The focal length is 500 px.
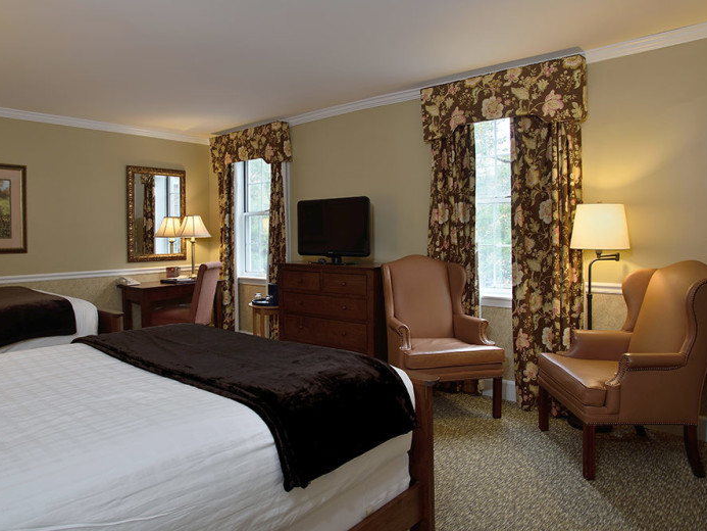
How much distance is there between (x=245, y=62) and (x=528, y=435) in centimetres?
321

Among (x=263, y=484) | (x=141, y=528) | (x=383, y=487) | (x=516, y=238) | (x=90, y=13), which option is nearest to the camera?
(x=141, y=528)

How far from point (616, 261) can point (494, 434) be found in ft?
4.71

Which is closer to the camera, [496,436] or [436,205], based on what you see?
[496,436]

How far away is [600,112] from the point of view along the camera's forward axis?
351cm

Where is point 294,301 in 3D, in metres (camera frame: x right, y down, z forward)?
(-0.56, 0.34, 4.70)

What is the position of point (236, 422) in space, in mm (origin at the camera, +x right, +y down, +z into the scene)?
(-355, 473, 1509)

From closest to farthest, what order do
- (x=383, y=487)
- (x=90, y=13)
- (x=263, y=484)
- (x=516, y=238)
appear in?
(x=263, y=484) → (x=383, y=487) → (x=90, y=13) → (x=516, y=238)

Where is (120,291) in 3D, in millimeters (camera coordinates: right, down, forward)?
(-2565, 286, 5460)

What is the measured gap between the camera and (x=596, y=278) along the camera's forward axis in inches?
140

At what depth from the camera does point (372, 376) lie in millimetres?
1972

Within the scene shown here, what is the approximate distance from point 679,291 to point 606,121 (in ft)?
4.24

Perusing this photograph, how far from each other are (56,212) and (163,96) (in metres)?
1.73

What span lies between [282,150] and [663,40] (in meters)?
3.42

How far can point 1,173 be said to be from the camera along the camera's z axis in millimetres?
4589

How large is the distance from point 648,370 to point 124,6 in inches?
132

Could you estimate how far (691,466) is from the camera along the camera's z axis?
2731 millimetres

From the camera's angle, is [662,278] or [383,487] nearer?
[383,487]

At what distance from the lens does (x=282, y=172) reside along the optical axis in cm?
535

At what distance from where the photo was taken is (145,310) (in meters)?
5.06

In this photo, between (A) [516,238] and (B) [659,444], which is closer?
(B) [659,444]

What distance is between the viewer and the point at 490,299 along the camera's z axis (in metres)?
4.05

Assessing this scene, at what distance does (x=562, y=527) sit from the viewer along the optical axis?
2.23m
